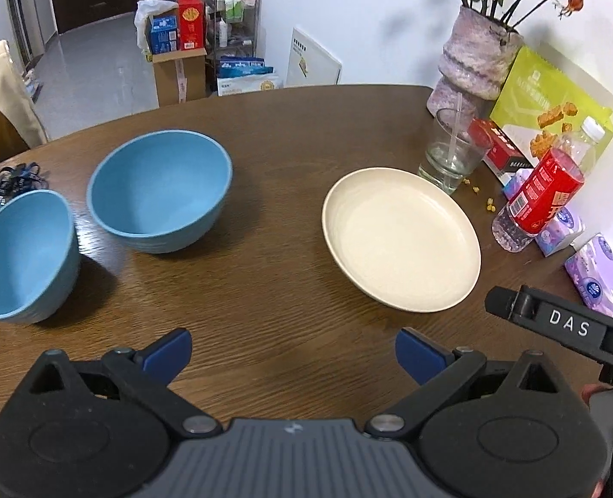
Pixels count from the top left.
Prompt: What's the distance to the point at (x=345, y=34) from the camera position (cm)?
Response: 93 cm

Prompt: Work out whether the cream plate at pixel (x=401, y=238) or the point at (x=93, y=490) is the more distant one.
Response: the cream plate at pixel (x=401, y=238)

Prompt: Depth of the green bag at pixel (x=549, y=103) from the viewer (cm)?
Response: 37 cm

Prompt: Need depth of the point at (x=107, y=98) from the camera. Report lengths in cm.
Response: 174 cm

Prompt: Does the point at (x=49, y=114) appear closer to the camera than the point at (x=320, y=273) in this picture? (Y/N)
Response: N

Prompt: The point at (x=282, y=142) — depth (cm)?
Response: 46 cm

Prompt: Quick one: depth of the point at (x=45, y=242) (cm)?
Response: 28 cm

